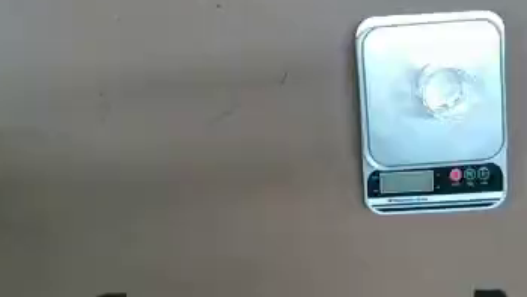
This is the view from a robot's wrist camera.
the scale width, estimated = 5.5 inches
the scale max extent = 8.0 inches
